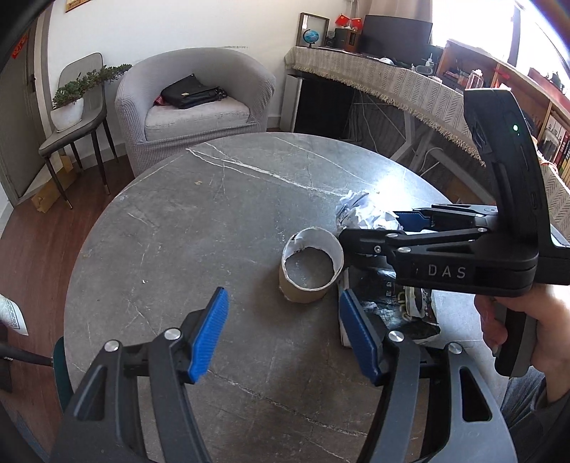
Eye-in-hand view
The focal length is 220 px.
camera-to-paper ball at (360, 210) distance = 16.7 centimeters.
the surface at (164, 354) distance from viewpoint = 6.0 centimeters.
distance from the tape roll at (310, 271) to the surface at (298, 366) = 7.1 centimeters.
the tape roll at (310, 271) z-depth = 16.3 centimeters.
the cloth-covered desk at (410, 89) depth (from camera) = 61.4 centimeters.
the surface at (298, 366) camera range = 11.6 centimeters.
more remote of the surface at (250, 74) and the surface at (389, 115) = The surface at (389, 115).
